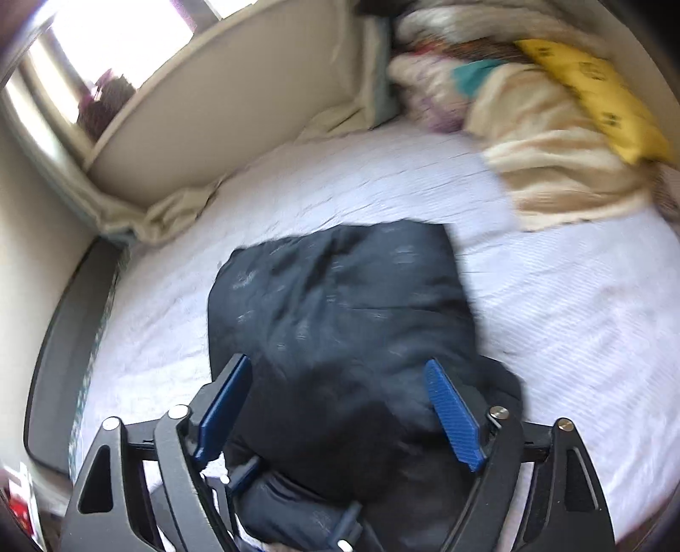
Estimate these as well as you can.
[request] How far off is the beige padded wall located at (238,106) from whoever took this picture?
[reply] It's roughly 26.3 inches from the lens.
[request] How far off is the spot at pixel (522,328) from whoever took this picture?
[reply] It's roughly 8.2 inches from the lens.
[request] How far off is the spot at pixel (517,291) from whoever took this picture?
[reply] It's roughly 9.1 inches from the lens.
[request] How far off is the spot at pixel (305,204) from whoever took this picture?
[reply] It's roughly 19.6 inches from the lens.
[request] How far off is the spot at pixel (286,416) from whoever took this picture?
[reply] It's roughly 7.1 inches from the lens.
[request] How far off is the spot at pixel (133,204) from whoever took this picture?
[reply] It's roughly 33.3 inches from the lens.
